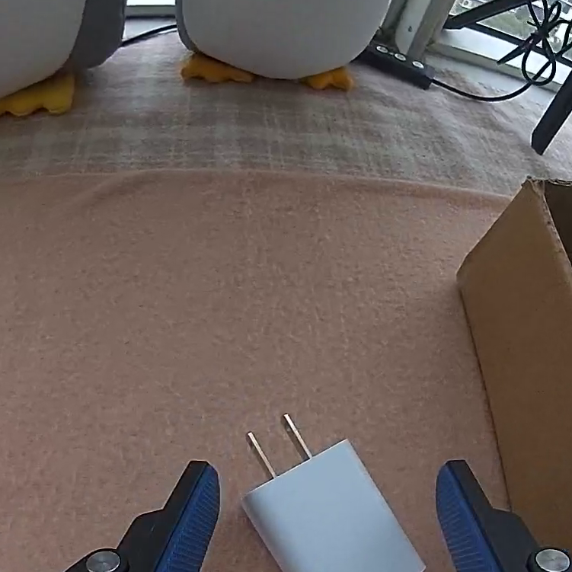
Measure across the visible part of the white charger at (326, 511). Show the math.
True size ≈ 3.5 cm
Edges: (267, 547), (374, 483)
Apparent size = sqrt((374 - 267)^2 + (547 - 483)^2) = 125 px
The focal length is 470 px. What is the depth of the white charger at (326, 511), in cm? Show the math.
Distance from the camera = focal length * true size / apparent size = 470 * 3.5 / 125 = 13.2 cm
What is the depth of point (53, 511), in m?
0.12
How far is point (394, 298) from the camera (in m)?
0.19
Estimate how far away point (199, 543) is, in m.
0.10
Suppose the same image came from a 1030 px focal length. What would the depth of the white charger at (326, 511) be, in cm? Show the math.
Distance from the camera = focal length * true size / apparent size = 1030 * 3.5 / 125 = 28.8 cm
